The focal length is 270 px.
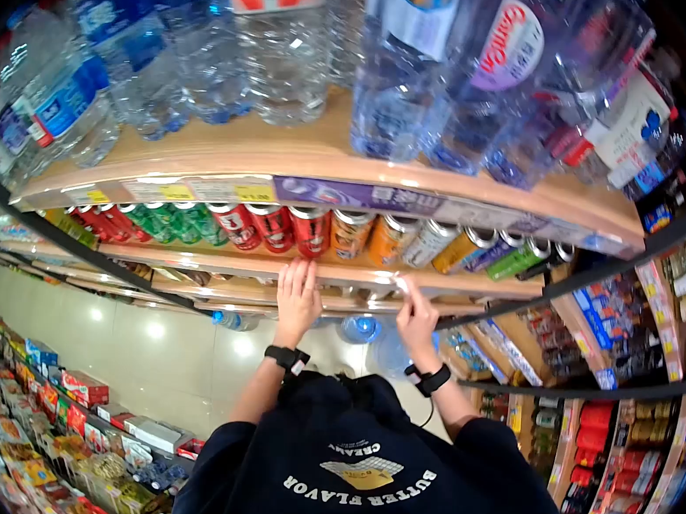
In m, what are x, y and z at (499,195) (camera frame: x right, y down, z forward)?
(0.125, -0.049, 0.186)

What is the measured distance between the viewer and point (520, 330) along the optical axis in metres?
0.786

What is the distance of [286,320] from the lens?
17.22 inches

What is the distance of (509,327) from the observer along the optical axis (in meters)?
0.851

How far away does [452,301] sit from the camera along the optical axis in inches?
27.20

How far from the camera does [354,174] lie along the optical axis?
0.565 feet

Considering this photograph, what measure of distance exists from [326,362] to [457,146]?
1306 mm

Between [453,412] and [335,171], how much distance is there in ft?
1.318

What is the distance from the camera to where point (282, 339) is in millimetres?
439

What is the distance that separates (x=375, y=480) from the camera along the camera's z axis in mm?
196

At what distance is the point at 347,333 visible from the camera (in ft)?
3.779

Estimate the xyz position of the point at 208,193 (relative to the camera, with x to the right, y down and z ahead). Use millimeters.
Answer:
(-105, -51, 190)

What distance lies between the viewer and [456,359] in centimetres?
121.4

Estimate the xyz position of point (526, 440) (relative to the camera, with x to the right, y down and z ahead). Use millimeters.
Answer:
(758, 741, 716)

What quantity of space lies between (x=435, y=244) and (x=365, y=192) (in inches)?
8.01
